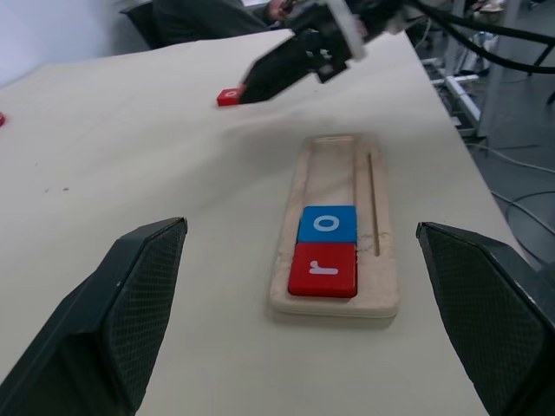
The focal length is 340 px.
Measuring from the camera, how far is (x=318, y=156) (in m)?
0.25

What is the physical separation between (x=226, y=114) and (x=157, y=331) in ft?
0.97

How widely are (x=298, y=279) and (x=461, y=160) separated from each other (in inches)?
5.74

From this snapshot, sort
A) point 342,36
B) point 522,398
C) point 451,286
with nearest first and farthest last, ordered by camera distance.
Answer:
point 522,398 < point 451,286 < point 342,36

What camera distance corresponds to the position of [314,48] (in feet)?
0.80

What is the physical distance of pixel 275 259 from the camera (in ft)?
0.60

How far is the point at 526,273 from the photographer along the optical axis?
6.6 cm

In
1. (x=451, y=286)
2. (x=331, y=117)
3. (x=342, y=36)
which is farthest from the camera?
(x=331, y=117)

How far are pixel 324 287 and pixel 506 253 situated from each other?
0.09 meters

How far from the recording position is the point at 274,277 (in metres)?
0.17

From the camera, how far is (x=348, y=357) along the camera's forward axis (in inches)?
5.37

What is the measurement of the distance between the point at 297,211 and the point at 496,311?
0.458 ft

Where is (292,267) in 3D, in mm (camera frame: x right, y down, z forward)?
(7, 27, 164)

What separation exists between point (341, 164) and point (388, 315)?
0.388 ft

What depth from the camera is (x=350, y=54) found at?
24.4 cm

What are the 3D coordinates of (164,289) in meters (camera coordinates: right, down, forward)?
(-0.027, 0.019, 0.082)

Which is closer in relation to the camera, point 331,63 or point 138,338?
point 138,338

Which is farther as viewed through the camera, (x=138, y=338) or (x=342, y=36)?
(x=342, y=36)

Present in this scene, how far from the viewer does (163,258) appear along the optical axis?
0.08 m

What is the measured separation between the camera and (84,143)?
360 millimetres

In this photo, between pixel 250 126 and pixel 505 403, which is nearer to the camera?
pixel 505 403

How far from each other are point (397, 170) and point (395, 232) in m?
0.06

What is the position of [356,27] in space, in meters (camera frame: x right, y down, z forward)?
(0.057, -0.132, 0.242)
